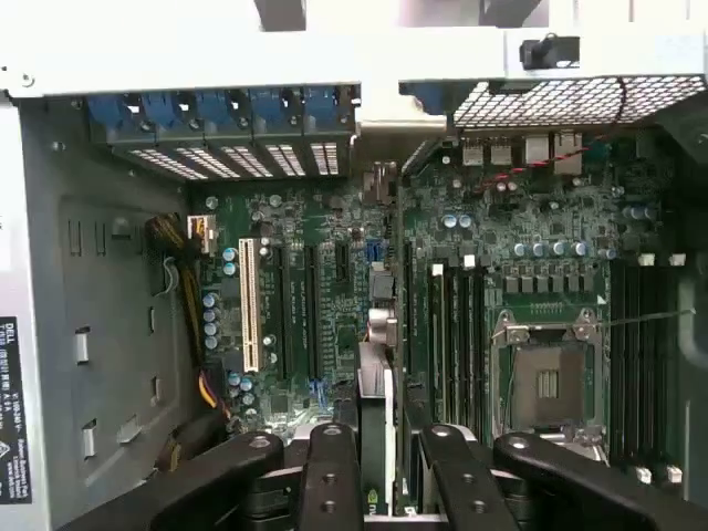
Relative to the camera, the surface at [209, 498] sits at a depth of 0.085 meters.
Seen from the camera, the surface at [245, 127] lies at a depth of 0.178 meters.
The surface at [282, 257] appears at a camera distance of 0.283 meters.
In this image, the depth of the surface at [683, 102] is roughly 0.213 meters.
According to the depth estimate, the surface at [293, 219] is 0.289 meters from the camera.
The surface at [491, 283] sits 0.292 meters from the camera.
